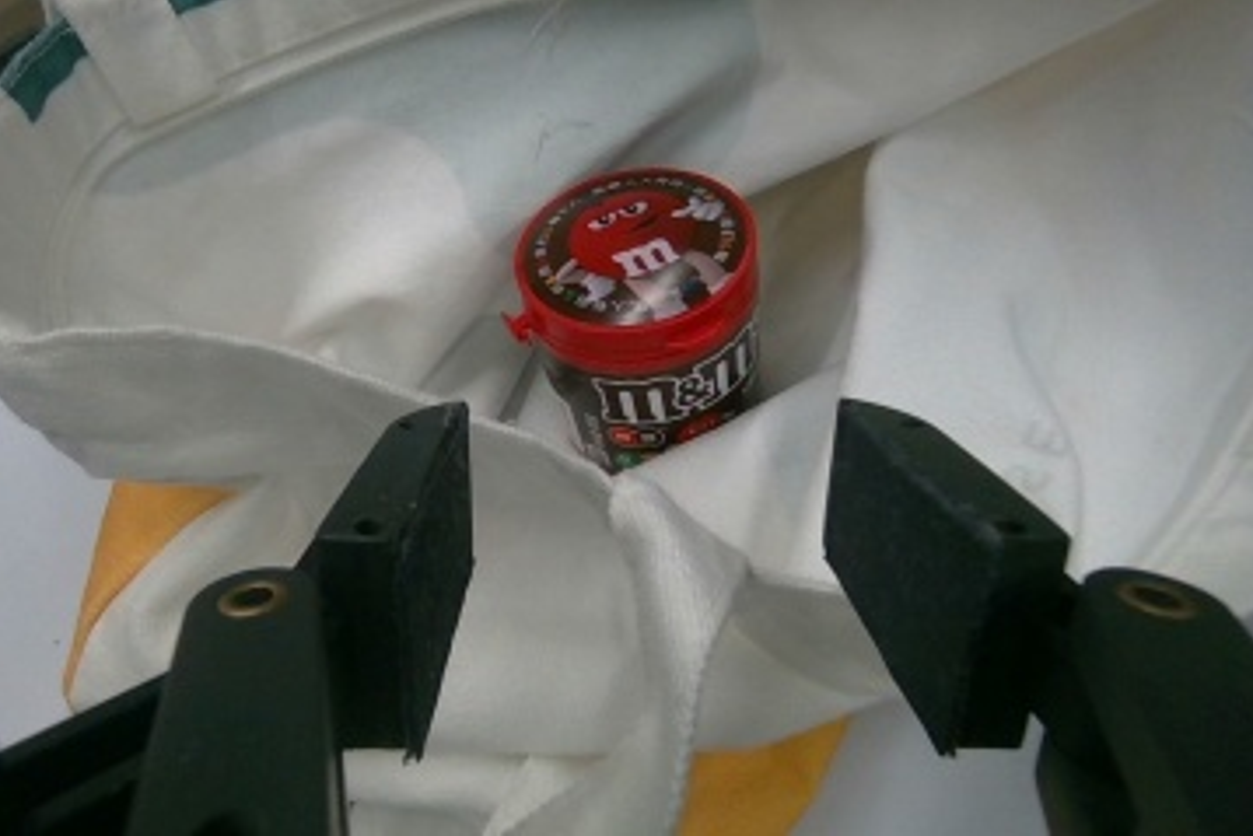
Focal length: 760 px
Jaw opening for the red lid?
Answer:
approx. 6 cm
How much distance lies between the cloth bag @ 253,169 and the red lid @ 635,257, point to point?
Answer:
approx. 11 cm
